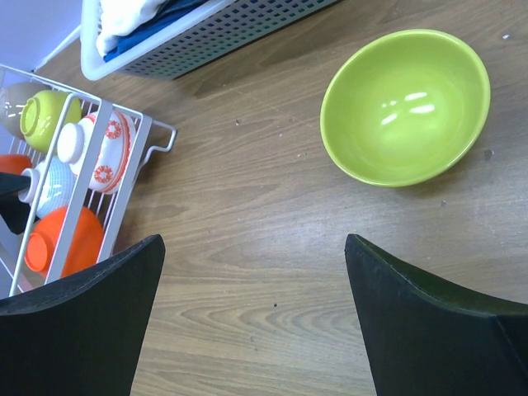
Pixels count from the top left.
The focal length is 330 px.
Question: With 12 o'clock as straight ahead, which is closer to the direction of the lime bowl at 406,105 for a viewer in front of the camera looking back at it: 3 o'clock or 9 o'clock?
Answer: 9 o'clock.

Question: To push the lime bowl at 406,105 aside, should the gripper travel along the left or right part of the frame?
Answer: Right.

